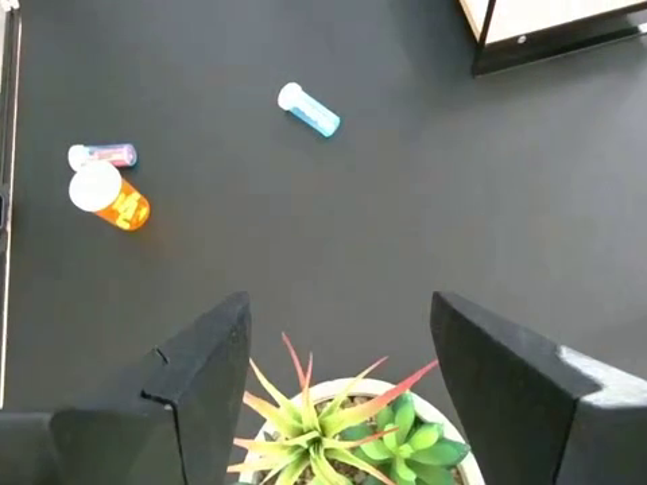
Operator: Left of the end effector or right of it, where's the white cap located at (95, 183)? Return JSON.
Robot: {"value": "left"}
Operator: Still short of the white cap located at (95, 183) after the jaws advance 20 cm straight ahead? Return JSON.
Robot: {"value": true}
